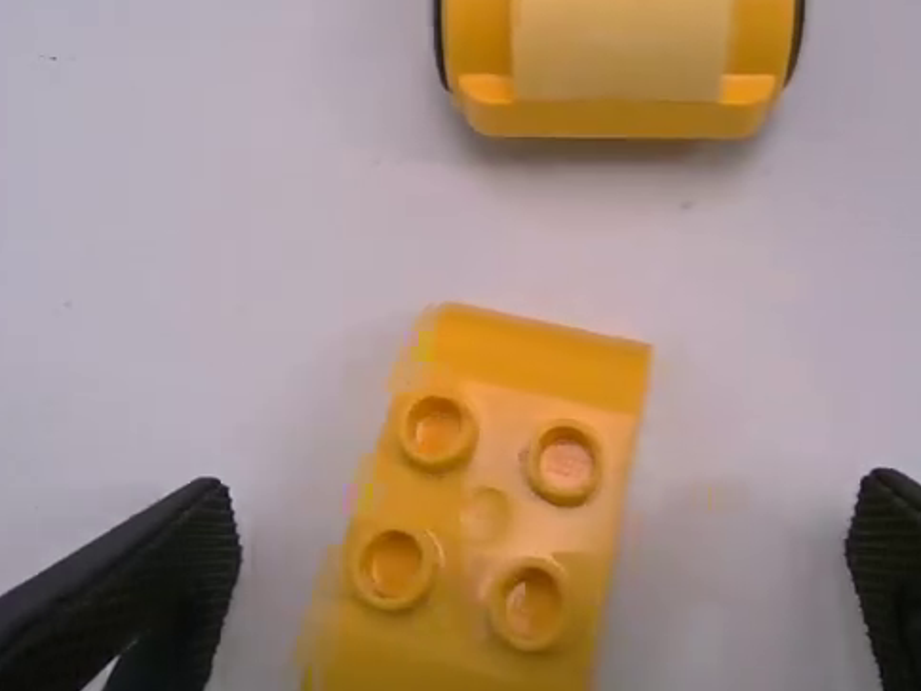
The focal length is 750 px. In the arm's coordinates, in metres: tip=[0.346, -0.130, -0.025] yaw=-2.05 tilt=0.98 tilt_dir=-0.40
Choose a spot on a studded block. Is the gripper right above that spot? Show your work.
Studded block: at (488, 528)
Spot straight below the gripper: (545, 516)
Error right in the picture ≈ -0.005 m
Error up in the picture ≈ -0.003 m
Picture right, in the arm's axes = (cos(yaw), sin(yaw)) = (cos(-2.05), sin(-2.05)) = (-0.461, -0.887)
Picture up, in the arm's axes = (-sin(yaw), cos(yaw)) = (0.887, -0.461)
Move = error right × picture right + error up × picture up = -0.005 × (-0.461, -0.887) + (-0.003) × (0.887, -0.461) = (0.000, 0.006) m
Goal = tip + move = (0.346, -0.130) + (0.000, 0.006) = (0.346, -0.124) m
Distance to move = √(0.000² + 0.006²) = 0.006 m
Lined up (within 0.02 m)? 0.006 < 0.02, so yes
